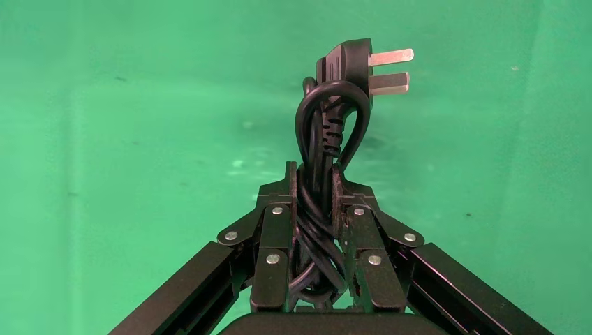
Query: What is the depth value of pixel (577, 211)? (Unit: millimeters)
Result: 215 mm
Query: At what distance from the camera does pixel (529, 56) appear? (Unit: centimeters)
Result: 20.2 cm
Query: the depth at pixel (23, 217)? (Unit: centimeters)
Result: 26.0 cm
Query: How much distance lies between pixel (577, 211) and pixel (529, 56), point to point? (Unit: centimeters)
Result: 11.5 cm
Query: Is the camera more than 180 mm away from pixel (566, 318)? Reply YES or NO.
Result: YES
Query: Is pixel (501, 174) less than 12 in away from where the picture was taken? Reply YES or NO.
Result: YES
